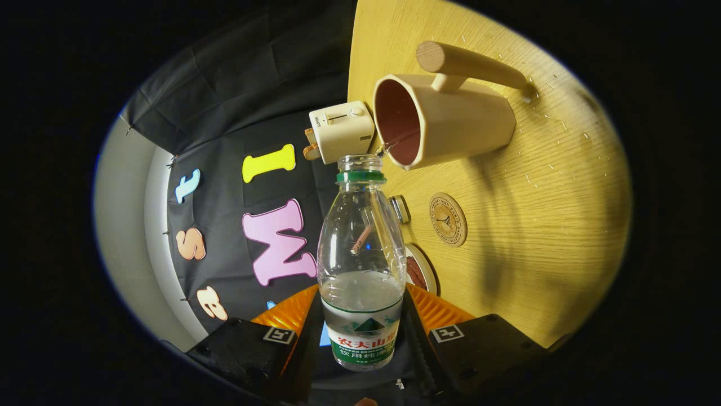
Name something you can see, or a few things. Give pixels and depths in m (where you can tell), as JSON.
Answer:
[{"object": "grained wooden table", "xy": [541, 237]}, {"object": "cup", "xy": [445, 121], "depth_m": 0.096}, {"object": "coaster", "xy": [449, 219], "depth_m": 0.285}, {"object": "small cream toaster", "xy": [342, 131], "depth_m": 0.413}]

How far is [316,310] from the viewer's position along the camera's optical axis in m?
0.100

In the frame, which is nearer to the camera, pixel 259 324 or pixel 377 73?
pixel 259 324

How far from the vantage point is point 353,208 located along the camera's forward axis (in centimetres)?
10.6

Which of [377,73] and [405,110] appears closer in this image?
[405,110]

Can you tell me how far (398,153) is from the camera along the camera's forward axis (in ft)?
0.536

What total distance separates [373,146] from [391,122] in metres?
0.362

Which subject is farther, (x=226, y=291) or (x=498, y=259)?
(x=226, y=291)

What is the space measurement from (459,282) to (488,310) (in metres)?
0.092

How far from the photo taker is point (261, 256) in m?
0.660

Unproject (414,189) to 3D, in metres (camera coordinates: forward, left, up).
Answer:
(0.375, -0.101, 0.049)

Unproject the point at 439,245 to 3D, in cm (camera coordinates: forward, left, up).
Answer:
(34.1, -14.4, -7.9)

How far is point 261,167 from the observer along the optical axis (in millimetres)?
763

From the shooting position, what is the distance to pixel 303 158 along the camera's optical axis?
775 millimetres

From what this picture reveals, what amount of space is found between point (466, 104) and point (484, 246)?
0.710 feet

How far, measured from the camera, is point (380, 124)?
16.2cm

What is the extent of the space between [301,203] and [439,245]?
0.572 m

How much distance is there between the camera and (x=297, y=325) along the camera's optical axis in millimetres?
77
